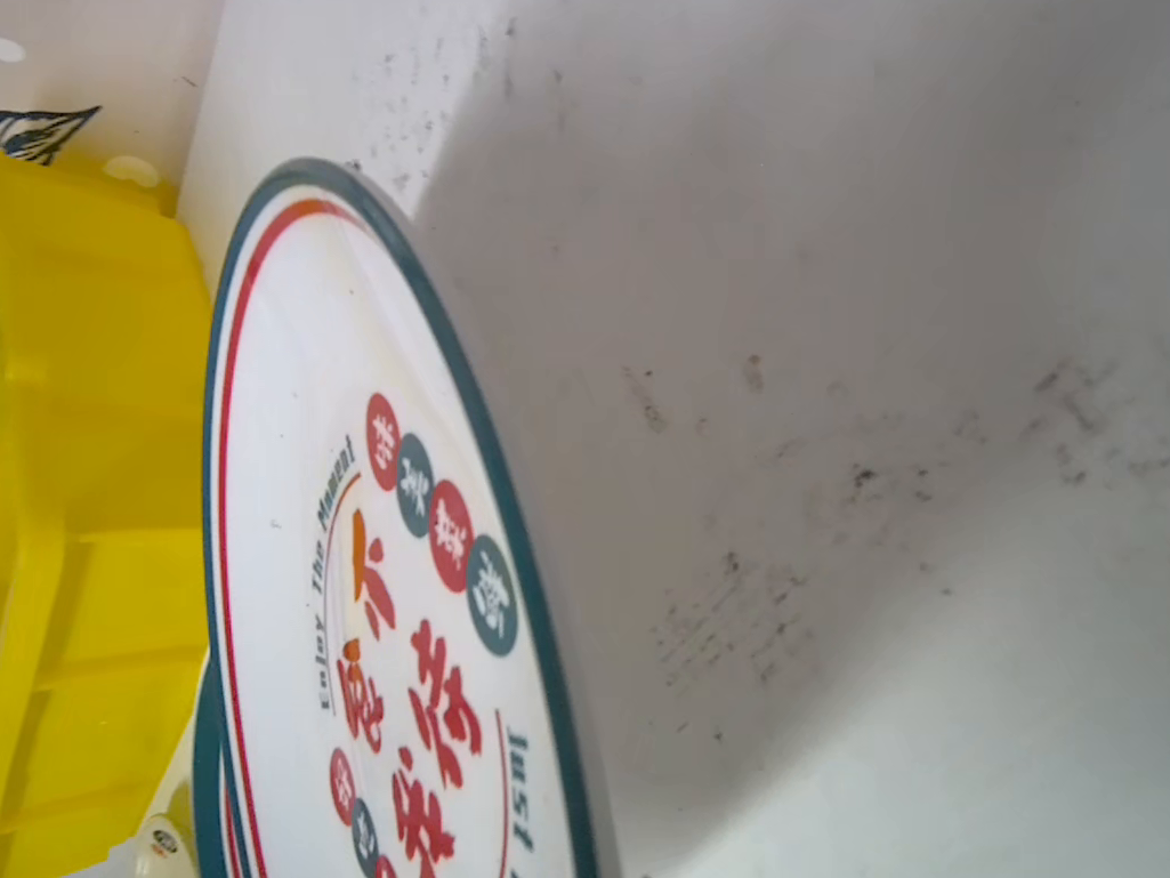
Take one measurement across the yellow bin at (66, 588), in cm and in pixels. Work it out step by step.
Real size ≈ 40.8 cm
Edges: (66, 872), (71, 174)
Size in pixels = √((71 - 66)² + (872 - 174)²) = 698 px
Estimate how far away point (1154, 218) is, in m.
0.120
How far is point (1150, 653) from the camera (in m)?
0.120
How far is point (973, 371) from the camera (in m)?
0.139
